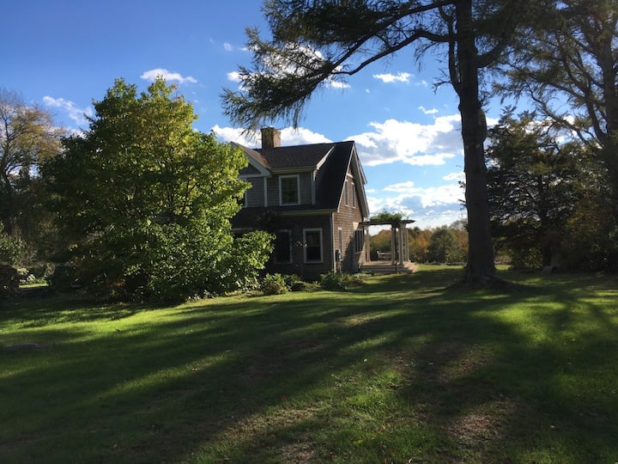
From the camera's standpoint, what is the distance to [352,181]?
2730cm

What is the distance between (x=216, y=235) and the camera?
47.6 ft

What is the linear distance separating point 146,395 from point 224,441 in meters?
1.50

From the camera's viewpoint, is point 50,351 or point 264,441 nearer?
point 264,441

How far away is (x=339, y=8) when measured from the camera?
969 cm

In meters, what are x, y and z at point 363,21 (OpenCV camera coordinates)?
(1.14, -4.40, 9.90)

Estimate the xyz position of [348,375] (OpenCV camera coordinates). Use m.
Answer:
(0.42, 1.54, 5.07)

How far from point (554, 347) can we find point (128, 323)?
744cm

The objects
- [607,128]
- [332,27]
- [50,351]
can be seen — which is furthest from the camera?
[607,128]

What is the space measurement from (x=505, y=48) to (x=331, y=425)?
31.7ft

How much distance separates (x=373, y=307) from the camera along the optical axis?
9500 mm

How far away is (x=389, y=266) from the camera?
2681 centimetres

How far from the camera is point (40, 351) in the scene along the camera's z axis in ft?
23.0

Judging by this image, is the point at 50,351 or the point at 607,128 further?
the point at 607,128

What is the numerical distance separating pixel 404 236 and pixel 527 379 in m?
25.0

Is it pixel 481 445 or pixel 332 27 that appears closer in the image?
pixel 481 445

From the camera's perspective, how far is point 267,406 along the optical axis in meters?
4.36

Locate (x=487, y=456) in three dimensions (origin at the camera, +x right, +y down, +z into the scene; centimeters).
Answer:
(128, 161, 340)

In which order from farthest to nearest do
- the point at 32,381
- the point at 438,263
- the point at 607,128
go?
the point at 438,263
the point at 607,128
the point at 32,381

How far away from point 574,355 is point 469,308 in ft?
9.85

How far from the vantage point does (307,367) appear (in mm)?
5430

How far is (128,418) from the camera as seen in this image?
169 inches

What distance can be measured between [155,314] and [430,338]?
21.7 feet
